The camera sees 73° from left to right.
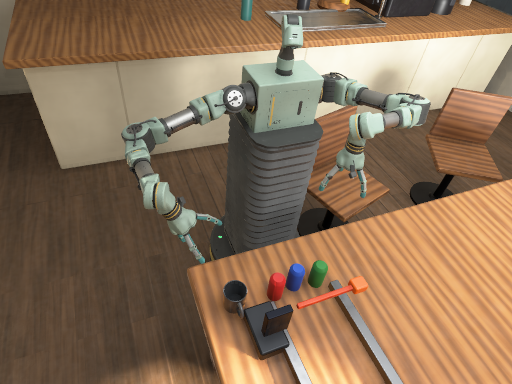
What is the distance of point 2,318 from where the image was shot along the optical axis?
1856 mm

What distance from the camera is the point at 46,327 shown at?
6.049ft

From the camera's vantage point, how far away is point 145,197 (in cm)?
96.8

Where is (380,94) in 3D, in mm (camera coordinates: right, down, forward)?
(457, -358, 1278)

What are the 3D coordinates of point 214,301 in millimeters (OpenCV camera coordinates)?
(-144, 380, 1209)

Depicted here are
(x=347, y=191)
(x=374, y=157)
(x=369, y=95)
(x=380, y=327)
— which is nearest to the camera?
(x=380, y=327)

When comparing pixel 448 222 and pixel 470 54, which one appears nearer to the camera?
pixel 448 222

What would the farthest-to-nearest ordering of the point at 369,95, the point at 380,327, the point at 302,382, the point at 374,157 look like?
1. the point at 374,157
2. the point at 369,95
3. the point at 380,327
4. the point at 302,382

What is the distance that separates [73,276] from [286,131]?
156.7cm

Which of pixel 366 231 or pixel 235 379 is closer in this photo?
pixel 235 379

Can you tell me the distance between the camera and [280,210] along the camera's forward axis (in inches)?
64.59

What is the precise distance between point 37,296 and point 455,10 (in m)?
4.520

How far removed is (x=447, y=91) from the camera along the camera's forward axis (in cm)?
383.8

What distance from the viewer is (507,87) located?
410.2 centimetres

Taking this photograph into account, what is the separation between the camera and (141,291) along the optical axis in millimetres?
2041

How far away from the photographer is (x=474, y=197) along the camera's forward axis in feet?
5.704

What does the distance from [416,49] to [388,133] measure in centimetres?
80.2

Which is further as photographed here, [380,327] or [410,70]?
[410,70]

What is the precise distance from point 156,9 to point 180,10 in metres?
0.193

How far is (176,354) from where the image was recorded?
180.7 cm

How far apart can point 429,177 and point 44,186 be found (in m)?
3.129

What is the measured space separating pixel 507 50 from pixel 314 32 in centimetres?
243.8

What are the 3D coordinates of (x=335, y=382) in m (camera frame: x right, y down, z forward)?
(0.241, 0.578, 1.056)
